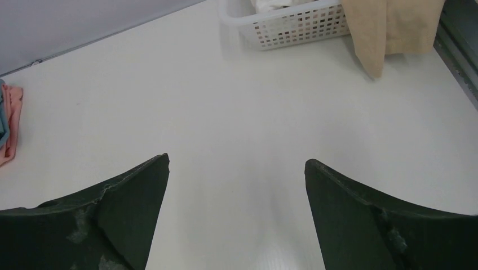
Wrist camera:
Moving the basket seen at (311,22) away from the photo's centre by pulling: which side is the puller on, left or right? -> Right
For someone facing the lens head-on, which arm, left or right, would have to reach across their body to touch the cloth seen at (392,25)? -> Right
